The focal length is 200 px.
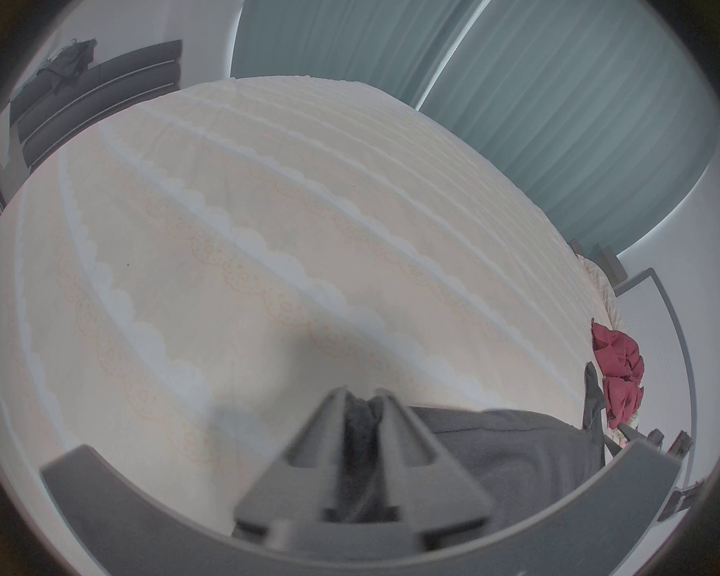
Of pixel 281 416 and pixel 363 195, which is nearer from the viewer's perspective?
pixel 281 416

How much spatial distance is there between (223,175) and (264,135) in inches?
3.46

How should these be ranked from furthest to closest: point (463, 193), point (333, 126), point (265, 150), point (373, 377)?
point (463, 193), point (333, 126), point (265, 150), point (373, 377)

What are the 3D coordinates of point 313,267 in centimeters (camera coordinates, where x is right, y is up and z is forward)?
(-2.7, 1.2, 11.6)

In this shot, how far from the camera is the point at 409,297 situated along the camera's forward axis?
0.131 m

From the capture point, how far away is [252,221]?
0.376 ft

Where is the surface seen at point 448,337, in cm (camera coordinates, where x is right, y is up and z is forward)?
(6.1, -3.4, 12.8)

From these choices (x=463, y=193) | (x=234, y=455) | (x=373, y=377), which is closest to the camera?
(x=234, y=455)

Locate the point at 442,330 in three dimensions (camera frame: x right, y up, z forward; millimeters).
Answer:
(56, -29, 129)

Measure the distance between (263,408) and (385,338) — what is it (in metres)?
0.071

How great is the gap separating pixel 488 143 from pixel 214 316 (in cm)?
142.9

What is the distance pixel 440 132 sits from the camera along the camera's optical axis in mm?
557

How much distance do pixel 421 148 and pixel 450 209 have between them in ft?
0.661

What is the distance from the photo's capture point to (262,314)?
0.092m

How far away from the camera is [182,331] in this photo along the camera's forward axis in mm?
72

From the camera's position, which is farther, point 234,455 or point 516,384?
point 516,384

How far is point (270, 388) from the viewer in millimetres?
77

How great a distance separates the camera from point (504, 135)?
79.8cm

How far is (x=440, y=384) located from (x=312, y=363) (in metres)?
0.077

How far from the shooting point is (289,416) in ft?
0.244

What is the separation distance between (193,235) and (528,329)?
0.307m

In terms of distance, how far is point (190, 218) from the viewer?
98 mm
